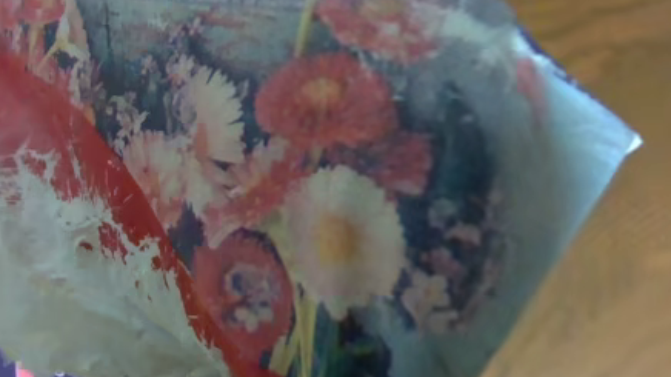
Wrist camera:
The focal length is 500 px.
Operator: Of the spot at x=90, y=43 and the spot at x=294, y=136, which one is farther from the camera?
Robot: the spot at x=90, y=43
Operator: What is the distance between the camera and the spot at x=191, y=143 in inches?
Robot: 3.1 inches
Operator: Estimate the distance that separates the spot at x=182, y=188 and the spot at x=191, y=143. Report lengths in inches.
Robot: 0.3 inches
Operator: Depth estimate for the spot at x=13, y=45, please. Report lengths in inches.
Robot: 4.2 inches
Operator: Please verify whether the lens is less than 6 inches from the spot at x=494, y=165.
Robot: yes
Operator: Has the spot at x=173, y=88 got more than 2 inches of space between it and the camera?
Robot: yes
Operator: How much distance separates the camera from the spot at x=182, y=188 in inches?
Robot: 3.2 inches
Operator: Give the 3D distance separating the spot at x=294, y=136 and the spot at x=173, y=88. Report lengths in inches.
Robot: 1.0 inches
